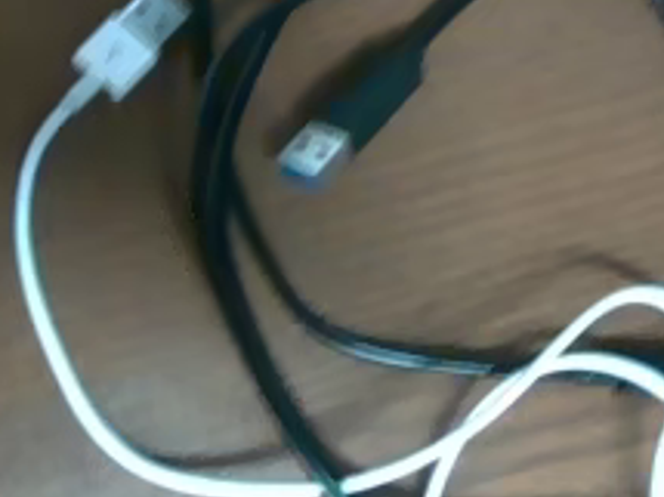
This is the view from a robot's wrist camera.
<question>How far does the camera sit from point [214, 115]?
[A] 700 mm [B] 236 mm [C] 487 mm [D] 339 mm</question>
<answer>B</answer>
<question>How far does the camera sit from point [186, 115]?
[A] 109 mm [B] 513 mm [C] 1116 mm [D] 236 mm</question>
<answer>D</answer>
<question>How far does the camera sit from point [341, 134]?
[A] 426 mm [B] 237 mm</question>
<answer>B</answer>
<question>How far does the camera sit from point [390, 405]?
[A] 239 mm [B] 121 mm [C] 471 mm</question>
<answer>A</answer>
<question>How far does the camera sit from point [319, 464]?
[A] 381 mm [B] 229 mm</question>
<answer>B</answer>
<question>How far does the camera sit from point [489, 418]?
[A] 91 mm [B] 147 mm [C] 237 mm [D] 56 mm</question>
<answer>C</answer>
